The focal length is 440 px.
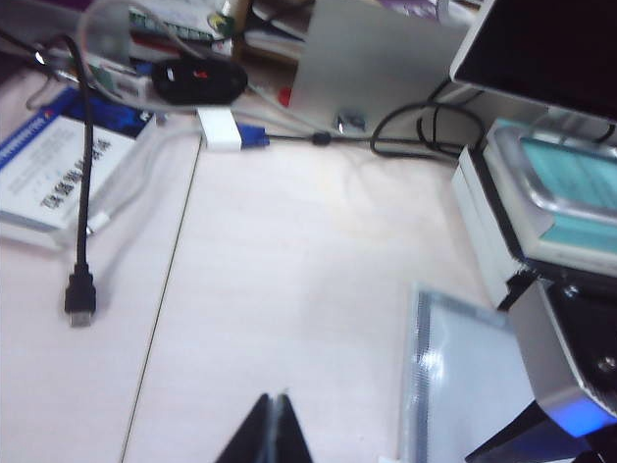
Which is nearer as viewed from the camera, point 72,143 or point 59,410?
point 59,410

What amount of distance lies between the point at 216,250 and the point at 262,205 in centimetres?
7.8

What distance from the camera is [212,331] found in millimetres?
349

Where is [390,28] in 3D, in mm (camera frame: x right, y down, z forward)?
(92, -227, 500)

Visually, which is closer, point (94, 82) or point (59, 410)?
point (59, 410)

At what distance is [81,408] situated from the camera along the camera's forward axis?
29.0cm

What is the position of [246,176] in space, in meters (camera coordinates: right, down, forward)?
(-0.066, -0.060, 0.480)

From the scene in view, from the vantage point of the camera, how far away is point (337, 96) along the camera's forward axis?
22.18 inches

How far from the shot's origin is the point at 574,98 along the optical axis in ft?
1.267

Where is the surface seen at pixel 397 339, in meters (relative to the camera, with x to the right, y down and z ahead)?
(0.078, 0.095, 0.390)

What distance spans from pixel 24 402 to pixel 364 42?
46.6 cm

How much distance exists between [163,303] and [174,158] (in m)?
0.177

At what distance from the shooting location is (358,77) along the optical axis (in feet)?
1.786

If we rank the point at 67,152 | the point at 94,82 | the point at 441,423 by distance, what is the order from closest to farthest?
the point at 441,423
the point at 67,152
the point at 94,82

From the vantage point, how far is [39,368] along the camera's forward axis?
299 millimetres

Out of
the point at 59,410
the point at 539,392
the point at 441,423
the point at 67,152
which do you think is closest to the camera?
the point at 539,392

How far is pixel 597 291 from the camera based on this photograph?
0.447m

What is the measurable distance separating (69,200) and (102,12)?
0.772ft

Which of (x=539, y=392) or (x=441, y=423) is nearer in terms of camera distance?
(x=539, y=392)

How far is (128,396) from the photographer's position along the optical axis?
30.2 cm

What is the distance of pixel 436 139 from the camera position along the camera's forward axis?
0.597m

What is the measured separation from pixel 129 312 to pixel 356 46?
1.238 feet
